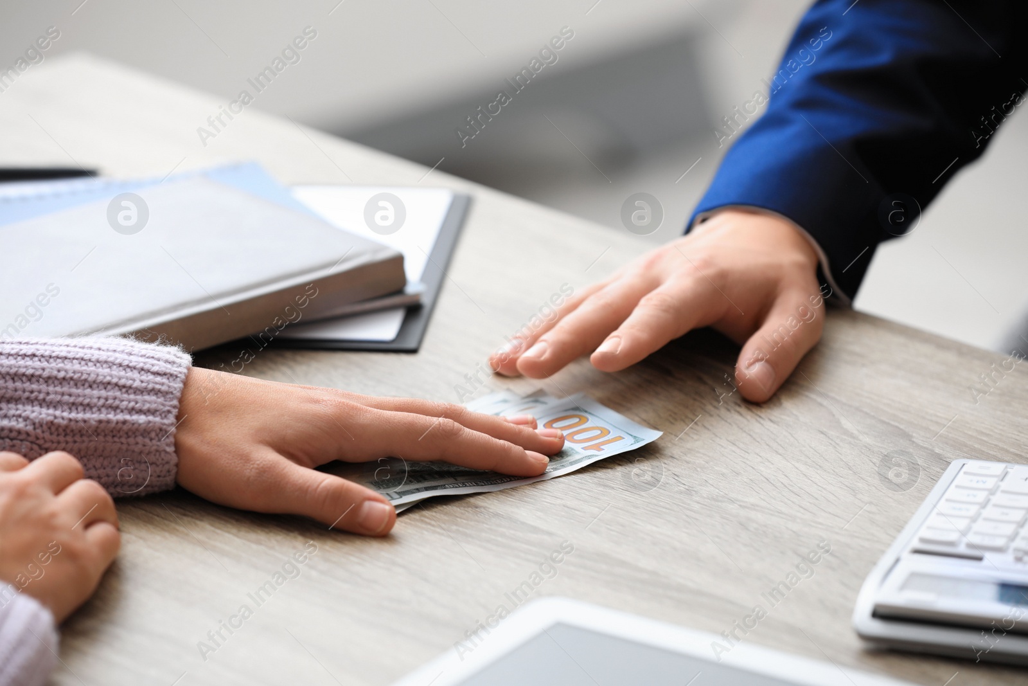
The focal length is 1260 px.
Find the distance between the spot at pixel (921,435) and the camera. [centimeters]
About 53.0cm

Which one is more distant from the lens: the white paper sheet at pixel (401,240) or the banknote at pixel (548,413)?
The white paper sheet

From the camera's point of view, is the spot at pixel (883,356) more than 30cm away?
Yep

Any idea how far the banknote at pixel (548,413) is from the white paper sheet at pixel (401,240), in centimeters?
About 17.8cm

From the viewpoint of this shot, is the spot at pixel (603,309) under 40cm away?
Nope

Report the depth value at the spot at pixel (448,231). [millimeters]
About 701mm

